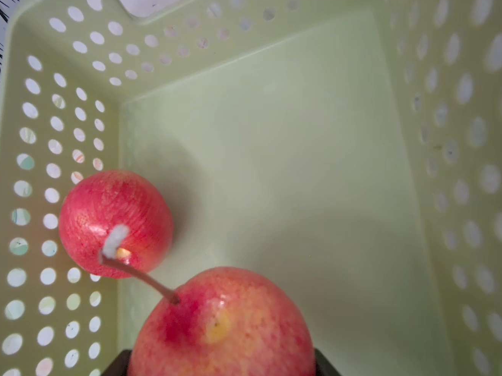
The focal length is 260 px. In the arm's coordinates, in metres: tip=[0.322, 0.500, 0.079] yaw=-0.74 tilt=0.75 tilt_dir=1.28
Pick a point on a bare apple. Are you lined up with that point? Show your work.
Bare apple: pixel (220, 354)
Spot straight below the gripper: (221, 359)
Offset right in the image ~ 0.010 m
Offset up in the image ~ 0.009 m
Image right, in the arm's axes = (cos(yaw), sin(yaw)) = (cos(-0.74), sin(-0.74)) = (0.738, -0.674)
Image up, in the arm's axes = (-sin(yaw), cos(yaw)) = (0.674, 0.738)
Move = offset right * image right + offset up * image up = 0.010 * (0.738, -0.674) + 0.009 * (0.674, 0.738) = (0.013, 0.000) m
Target = tip + move = (0.322, 0.500) + (0.013, 0.000) = (0.335, 0.500) m
Distance to move = sqrt(0.013**2 + 0.000**2) = 0.013 m
Lined up (within 0.02 m)? 0.013 < 0.02, so yes
